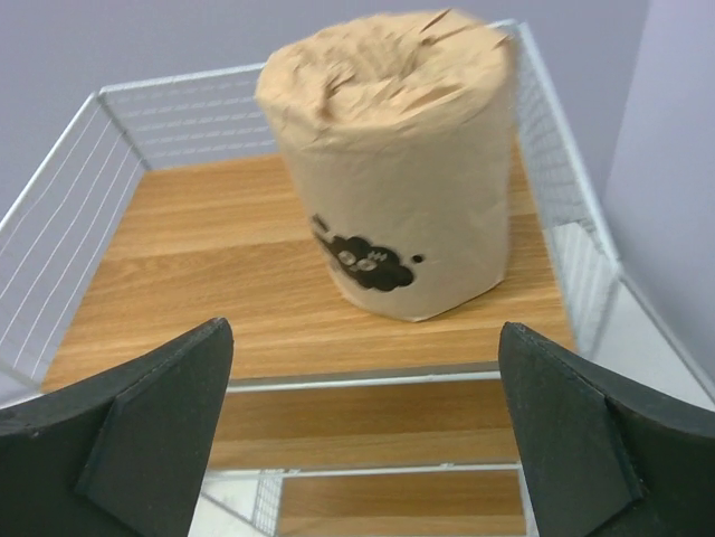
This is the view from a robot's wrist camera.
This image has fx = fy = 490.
Which of point 530,292 or point 450,69 is the shorter distance from the camera?
A. point 450,69
B. point 530,292
-> A.
Camera distance of point 215,175?
A. 0.372m
B. 0.187m
-> A.
Give me the depth of point 302,87.
A. 0.023m
B. 0.093m
C. 0.046m
D. 0.187m
-> D.
How far away does point 351,141 sit from the point where this was shot?
A. 0.098m
B. 0.175m
-> B.
How far does point 164,458 lie from the point of view of this shot?
A. 0.101m
B. 0.064m
-> A.
